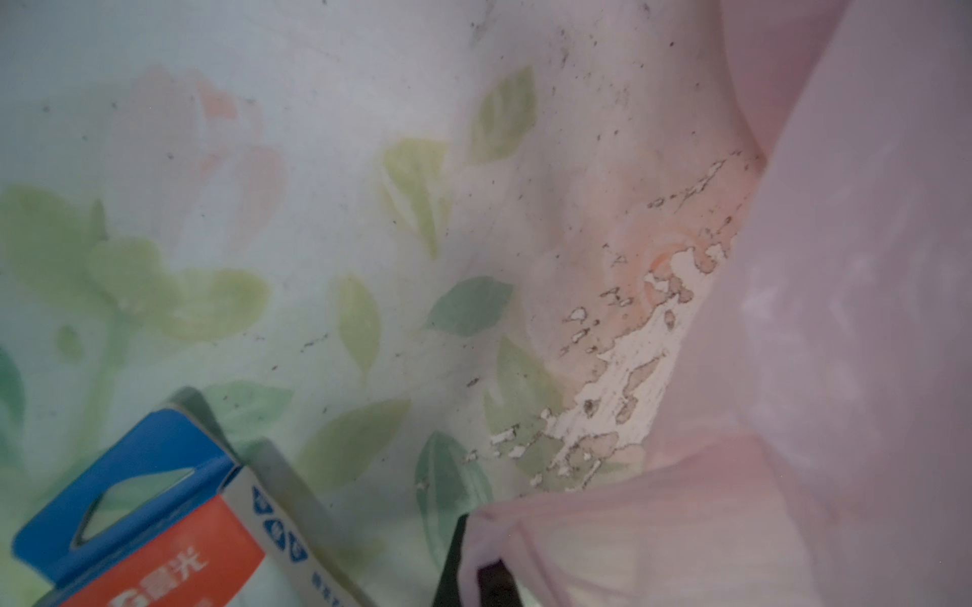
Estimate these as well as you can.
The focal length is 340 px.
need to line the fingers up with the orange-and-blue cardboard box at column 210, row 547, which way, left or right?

Left.

